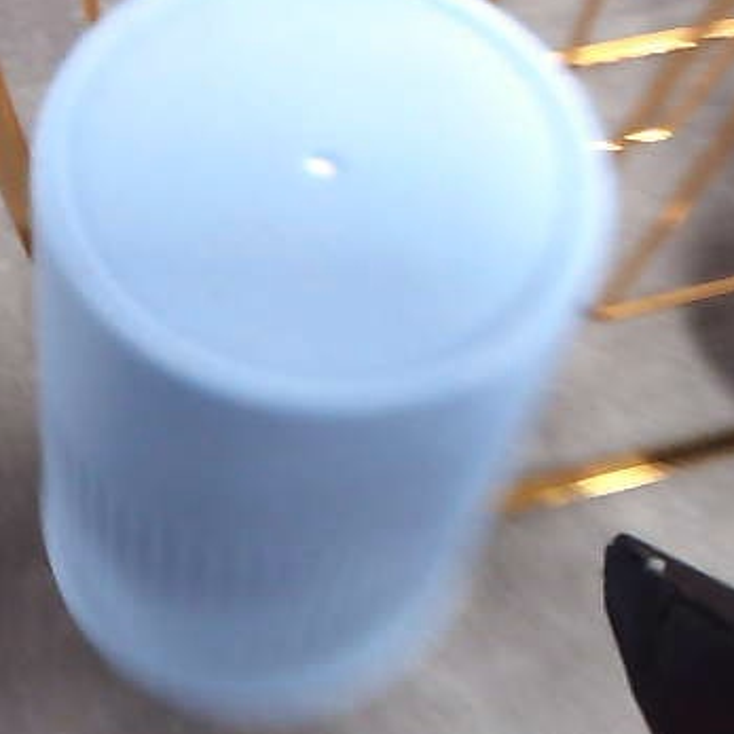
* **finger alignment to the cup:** 0.3cm right; 4.4cm up
